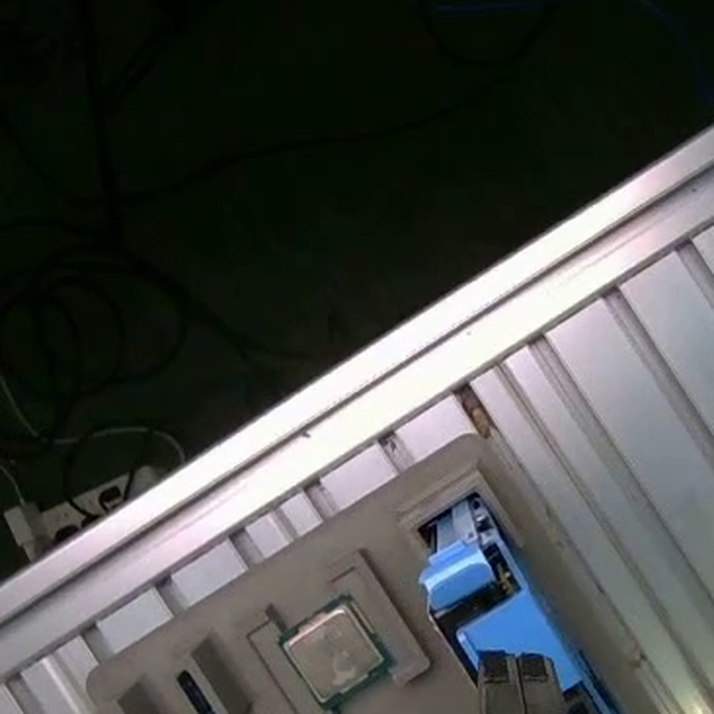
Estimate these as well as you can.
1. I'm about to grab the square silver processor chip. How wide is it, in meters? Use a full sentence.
To fit around the square silver processor chip, the fingers should spread 0.034 metres.
